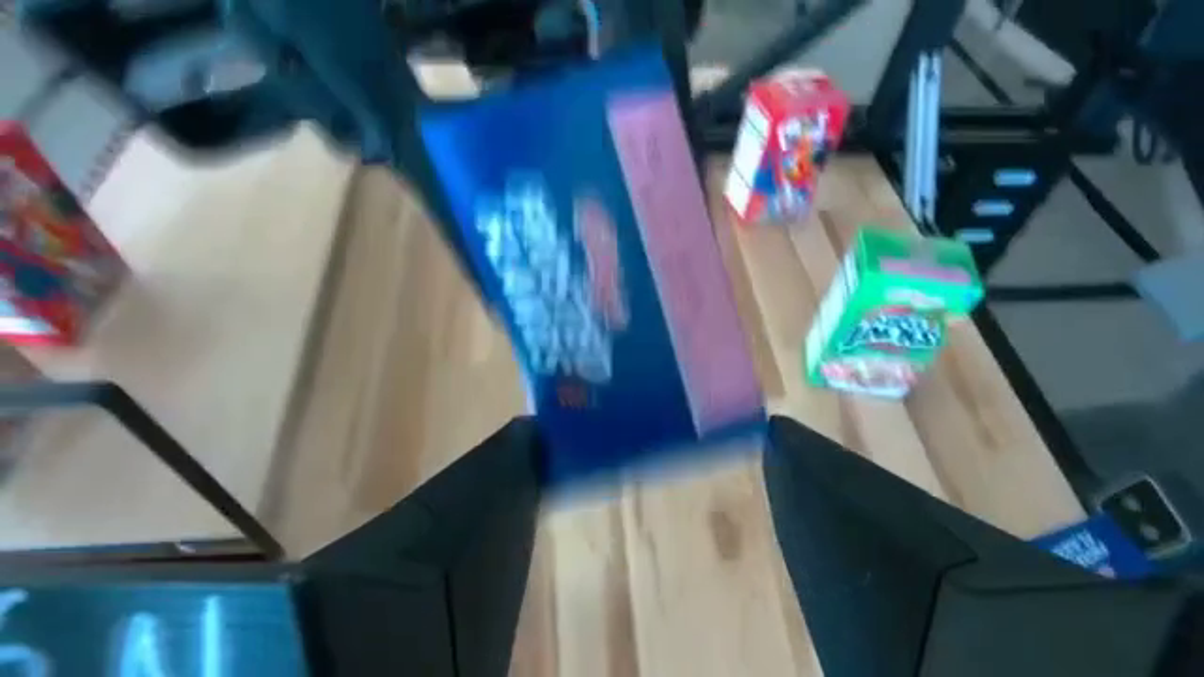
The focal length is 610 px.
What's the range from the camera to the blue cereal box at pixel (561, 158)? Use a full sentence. In camera coordinates, the blue cereal box at pixel (561, 158) has a depth of 0.101 metres.
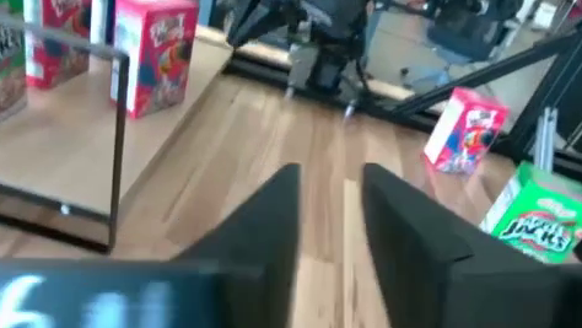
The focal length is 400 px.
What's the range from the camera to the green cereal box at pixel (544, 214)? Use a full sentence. In camera coordinates, the green cereal box at pixel (544, 214) has a depth of 0.393 metres.
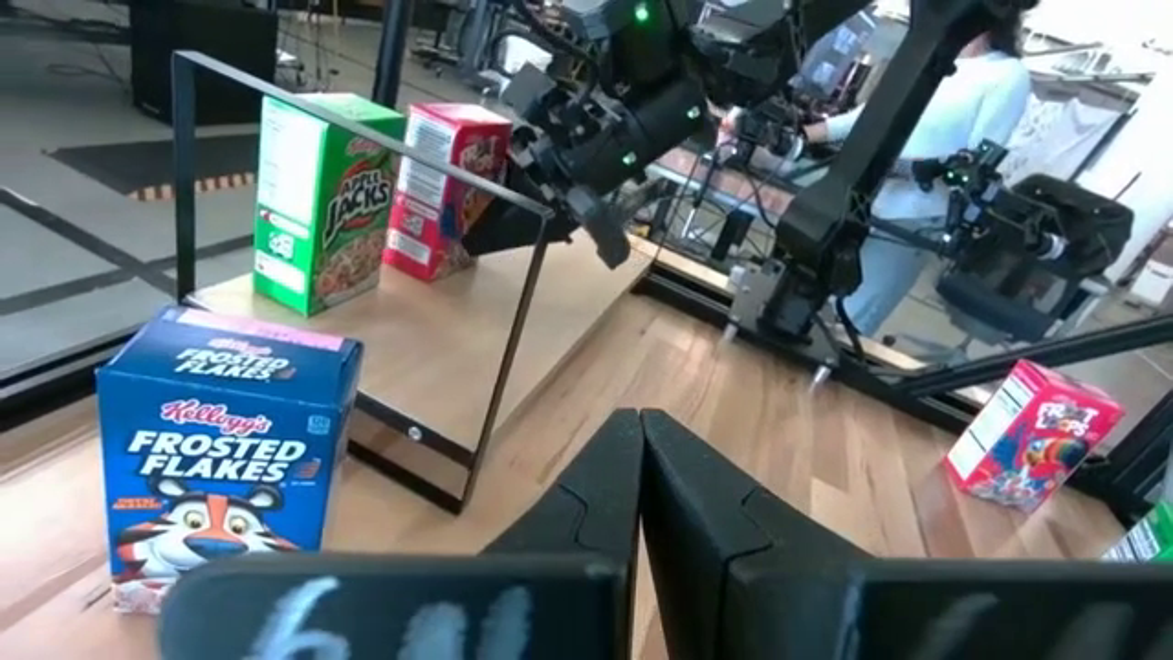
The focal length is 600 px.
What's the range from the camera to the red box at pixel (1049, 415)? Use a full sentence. In camera coordinates, the red box at pixel (1049, 415) has a depth of 0.484 metres.
